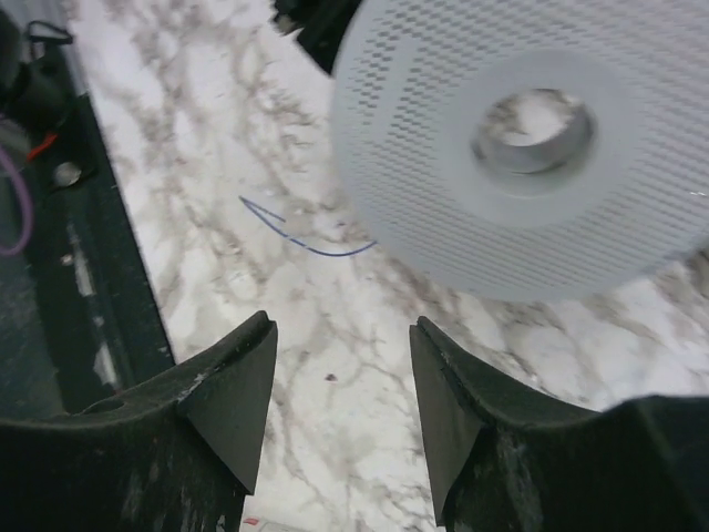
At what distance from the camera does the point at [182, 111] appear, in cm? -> Roughly 49.9 centimetres
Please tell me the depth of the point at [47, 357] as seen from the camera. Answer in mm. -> Roughly 456 millimetres
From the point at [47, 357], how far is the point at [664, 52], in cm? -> Roughly 56.2 centimetres
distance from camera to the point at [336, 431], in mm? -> Roughly 405 millimetres
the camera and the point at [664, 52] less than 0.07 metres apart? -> No
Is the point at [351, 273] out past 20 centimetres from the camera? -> Yes
